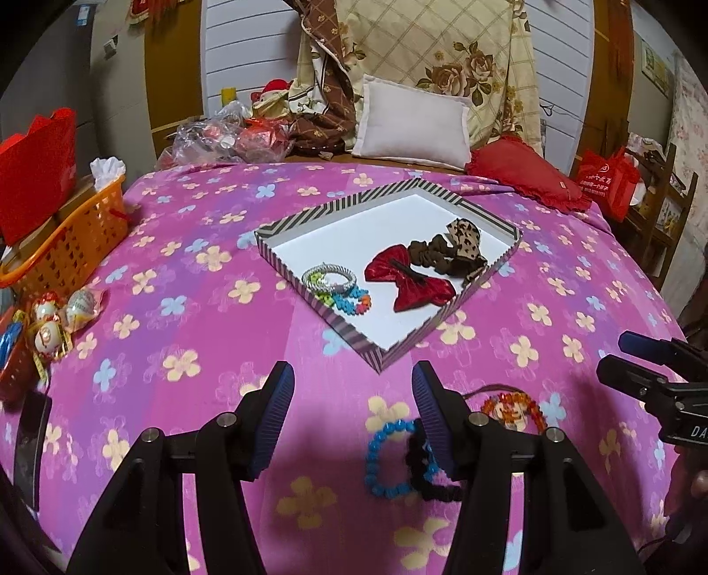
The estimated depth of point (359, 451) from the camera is 7 in.
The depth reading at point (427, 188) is 18 in.
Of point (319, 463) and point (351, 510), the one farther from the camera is point (319, 463).
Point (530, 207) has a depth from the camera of 21 in.
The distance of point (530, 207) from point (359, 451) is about 26 in.
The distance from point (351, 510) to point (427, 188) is 19 in.
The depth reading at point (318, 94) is 29 in.
